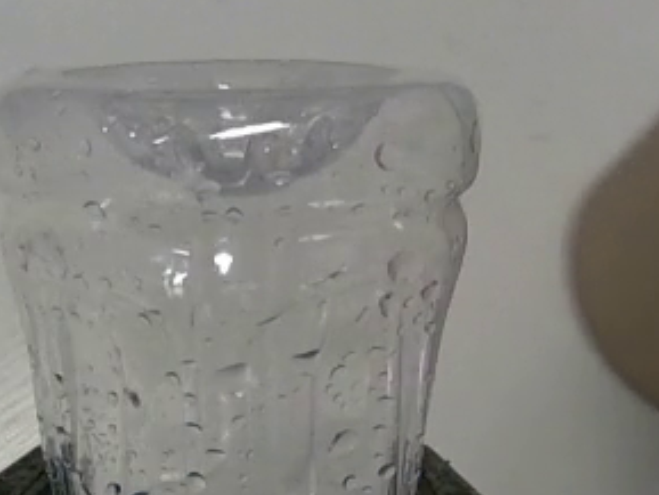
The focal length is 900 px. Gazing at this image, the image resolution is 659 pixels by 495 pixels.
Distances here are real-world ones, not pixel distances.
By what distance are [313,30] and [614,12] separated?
0.194 metres

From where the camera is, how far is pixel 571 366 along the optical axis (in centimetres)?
44.5

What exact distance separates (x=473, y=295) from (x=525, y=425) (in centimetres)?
6.8

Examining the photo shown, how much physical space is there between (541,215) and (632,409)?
109 mm

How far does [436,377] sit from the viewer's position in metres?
0.418

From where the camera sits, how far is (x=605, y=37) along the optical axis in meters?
0.548

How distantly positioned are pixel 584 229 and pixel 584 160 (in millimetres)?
48

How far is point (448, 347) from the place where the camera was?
427 mm

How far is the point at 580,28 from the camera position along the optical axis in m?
0.544

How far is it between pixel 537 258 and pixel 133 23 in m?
0.232

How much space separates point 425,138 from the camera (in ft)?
1.493

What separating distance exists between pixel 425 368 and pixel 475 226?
89 millimetres

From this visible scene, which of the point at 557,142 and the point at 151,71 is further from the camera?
the point at 557,142

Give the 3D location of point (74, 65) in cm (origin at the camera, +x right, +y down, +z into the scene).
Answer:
(-12.0, -8.5, 42.8)

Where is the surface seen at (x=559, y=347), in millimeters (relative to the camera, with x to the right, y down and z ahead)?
(113, 50, 447)

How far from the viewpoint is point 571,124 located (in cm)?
51.1

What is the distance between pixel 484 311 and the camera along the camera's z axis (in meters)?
0.442

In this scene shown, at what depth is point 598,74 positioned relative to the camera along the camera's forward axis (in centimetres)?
53.3

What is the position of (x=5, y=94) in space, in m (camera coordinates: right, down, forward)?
(-0.144, -0.067, 0.400)
